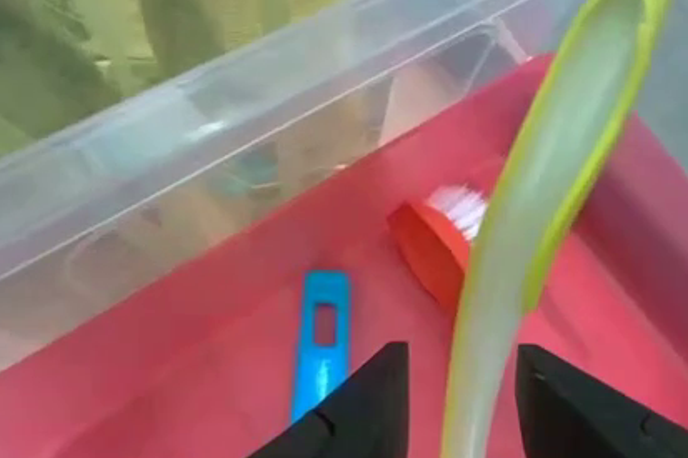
Towing the yellow-green brush at [535, 220] and the red brush at [437, 235] away from the lens together, is the red brush at [437, 235] the trailing one?
Answer:
no
Which side should I shove the yellow-green brush at [535, 220] from, left or right, so it slides out of the frame across the closer side edge?
Answer:
left
